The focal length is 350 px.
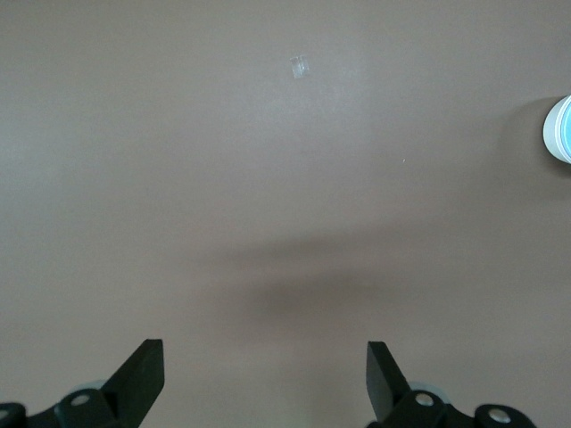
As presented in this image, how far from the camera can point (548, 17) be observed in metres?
0.469

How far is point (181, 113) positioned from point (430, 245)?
0.434 meters

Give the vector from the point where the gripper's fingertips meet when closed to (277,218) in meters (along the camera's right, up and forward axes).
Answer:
(-0.007, 0.062, 0.380)

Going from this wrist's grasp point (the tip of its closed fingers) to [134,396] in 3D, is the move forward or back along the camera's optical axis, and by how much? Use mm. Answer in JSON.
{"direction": "back", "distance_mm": 42}

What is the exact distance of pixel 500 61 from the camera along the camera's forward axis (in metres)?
0.483

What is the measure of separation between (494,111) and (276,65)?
0.323 m

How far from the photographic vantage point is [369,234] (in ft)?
1.775

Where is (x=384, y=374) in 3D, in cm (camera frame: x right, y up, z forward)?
(3.4, -5.6, 12.2)

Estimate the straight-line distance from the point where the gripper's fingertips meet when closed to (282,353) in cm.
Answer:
45.7

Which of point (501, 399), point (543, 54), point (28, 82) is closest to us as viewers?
point (543, 54)

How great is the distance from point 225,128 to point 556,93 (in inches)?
18.83

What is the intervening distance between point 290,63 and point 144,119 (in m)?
0.237

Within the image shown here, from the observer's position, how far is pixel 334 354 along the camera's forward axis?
0.583 m

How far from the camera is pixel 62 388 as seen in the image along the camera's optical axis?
62.8 centimetres

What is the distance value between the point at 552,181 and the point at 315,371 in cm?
47.8

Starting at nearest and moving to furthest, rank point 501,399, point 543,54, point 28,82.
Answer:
point 543,54 → point 28,82 → point 501,399

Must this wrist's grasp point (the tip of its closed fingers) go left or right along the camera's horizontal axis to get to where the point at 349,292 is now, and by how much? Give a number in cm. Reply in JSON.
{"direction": "right", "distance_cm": 10.9}

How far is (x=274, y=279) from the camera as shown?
0.564m

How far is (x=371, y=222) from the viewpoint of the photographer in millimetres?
537

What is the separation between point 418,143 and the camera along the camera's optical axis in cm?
51.0

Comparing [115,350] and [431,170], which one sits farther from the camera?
[115,350]

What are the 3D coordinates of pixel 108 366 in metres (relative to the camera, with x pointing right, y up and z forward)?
(-0.322, -0.267, 0.614)

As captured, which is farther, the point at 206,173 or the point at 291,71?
the point at 206,173

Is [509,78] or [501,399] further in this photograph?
[501,399]

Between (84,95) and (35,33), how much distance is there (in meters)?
0.109

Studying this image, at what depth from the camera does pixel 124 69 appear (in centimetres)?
51.4

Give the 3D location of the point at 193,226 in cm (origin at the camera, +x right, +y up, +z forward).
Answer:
(-15.3, -1.5, 55.5)
